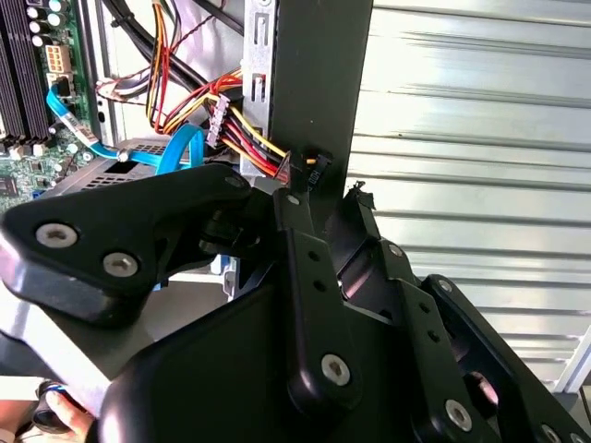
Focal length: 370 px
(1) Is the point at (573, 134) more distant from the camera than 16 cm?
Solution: Yes
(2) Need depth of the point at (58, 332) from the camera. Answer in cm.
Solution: 6.4 cm
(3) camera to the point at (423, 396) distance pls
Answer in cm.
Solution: 7.1 cm
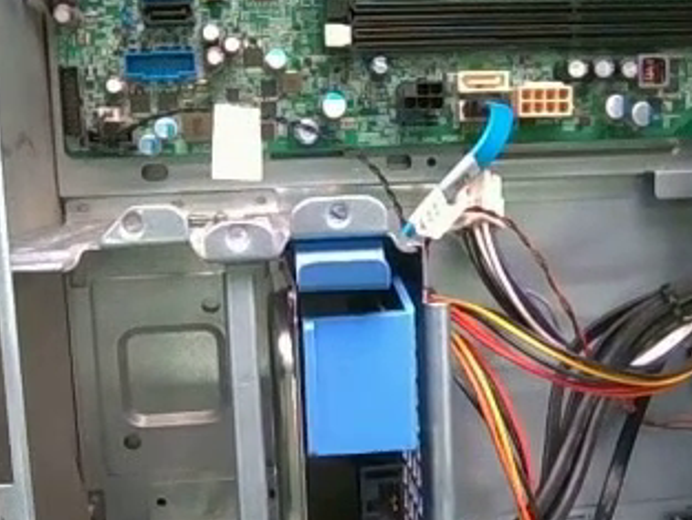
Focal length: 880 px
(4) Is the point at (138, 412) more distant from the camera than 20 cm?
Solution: Yes
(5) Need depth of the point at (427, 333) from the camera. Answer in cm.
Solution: 16.9 cm
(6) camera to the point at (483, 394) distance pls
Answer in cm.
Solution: 25.9 cm
